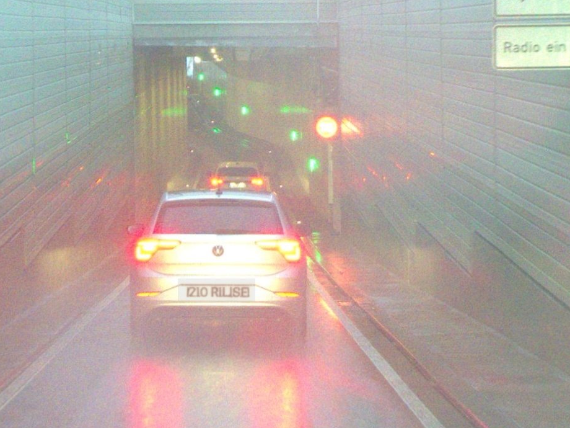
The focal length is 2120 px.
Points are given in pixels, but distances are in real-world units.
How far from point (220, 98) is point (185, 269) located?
4.38 meters

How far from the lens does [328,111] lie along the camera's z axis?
15.2 m

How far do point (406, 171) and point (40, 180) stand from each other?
30.2ft

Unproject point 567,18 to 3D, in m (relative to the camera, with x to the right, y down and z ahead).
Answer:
(1.99, -1.37, 15.01)

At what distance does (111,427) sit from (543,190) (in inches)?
173

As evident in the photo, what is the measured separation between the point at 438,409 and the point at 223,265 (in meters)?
4.56

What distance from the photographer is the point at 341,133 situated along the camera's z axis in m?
15.2

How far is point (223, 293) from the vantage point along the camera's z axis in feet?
63.0

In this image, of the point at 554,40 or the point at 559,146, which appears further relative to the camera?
the point at 559,146

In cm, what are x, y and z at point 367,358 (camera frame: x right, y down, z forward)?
(59, 102, 1512)

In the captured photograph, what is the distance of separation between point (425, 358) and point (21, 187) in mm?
7565

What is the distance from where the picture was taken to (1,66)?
65.6 ft

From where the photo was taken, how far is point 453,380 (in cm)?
1507

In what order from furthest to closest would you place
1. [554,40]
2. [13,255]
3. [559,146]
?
[13,255], [559,146], [554,40]

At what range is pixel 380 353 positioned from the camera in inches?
593

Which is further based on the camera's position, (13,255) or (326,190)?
(13,255)

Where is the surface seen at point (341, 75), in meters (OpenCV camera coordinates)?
(0.41, -0.98, 15.16)

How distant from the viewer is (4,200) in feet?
65.5

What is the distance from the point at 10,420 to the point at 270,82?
3.18 m

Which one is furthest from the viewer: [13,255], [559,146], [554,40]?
[13,255]

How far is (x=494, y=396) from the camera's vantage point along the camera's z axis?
49.3ft

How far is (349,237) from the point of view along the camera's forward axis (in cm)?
1520
